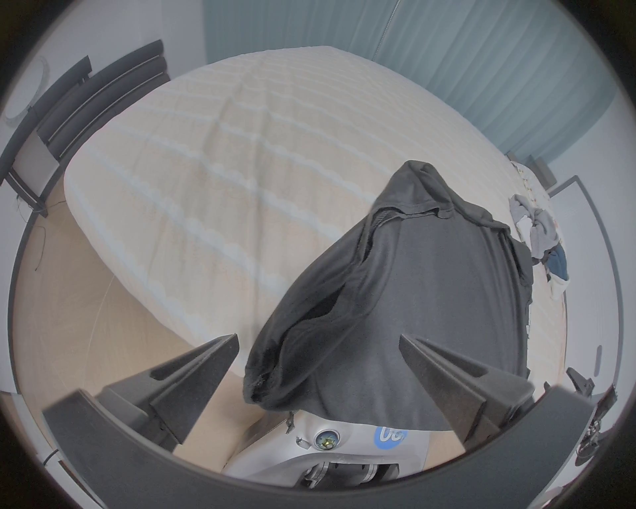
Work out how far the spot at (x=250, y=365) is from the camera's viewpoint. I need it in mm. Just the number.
119
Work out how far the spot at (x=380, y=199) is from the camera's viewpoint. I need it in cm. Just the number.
20.0
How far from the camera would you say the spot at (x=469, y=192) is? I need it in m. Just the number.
0.291
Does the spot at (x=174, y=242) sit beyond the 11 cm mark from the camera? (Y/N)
Y
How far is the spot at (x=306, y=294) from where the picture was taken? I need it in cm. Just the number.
14.4
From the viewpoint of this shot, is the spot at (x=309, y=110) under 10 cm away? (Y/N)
N
